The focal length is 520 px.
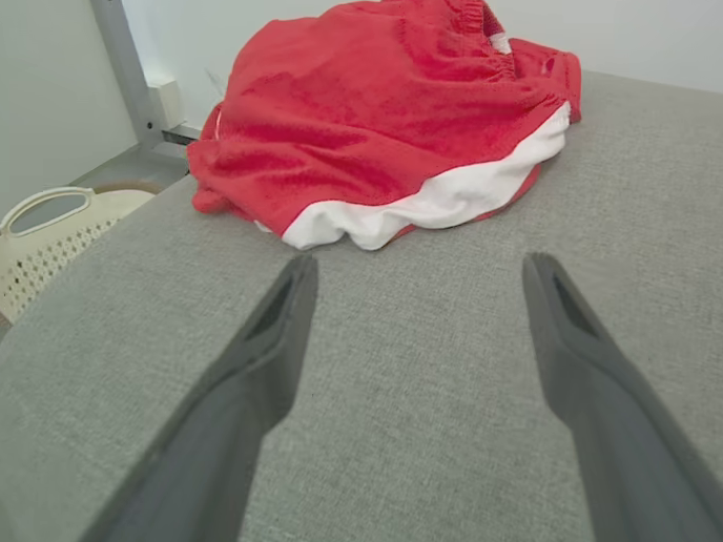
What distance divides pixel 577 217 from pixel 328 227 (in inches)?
5.32

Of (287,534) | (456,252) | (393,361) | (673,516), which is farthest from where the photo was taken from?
(456,252)

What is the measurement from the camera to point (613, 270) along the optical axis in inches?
9.45

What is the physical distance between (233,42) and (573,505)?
0.904 metres

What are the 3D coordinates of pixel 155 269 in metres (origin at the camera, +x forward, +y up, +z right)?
(0.301, 0.001, -0.114)

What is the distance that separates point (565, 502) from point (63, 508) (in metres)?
0.214

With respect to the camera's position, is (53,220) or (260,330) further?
(53,220)

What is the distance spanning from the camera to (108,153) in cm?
96.0

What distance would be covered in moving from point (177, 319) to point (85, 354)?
5.0cm

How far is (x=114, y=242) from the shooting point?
33.1 cm

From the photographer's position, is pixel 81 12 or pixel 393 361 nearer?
pixel 393 361

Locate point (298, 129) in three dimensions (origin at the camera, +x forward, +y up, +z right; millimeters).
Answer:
(297, 81, -34)

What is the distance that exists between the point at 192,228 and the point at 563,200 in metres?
0.220

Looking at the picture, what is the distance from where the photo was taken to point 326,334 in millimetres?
243

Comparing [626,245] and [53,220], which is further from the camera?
[53,220]

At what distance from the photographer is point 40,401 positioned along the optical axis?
0.269m

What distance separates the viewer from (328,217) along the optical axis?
269 millimetres

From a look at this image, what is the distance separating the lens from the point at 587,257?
0.248 metres

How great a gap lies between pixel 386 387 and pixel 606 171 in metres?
0.196

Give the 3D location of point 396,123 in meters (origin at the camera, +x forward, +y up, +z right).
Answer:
(0.289, 0.084, 0.021)

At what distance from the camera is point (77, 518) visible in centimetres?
23.3

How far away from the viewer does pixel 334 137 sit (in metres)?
0.289

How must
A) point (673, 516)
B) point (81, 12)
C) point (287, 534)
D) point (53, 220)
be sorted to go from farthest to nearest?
point (81, 12) > point (53, 220) > point (287, 534) > point (673, 516)
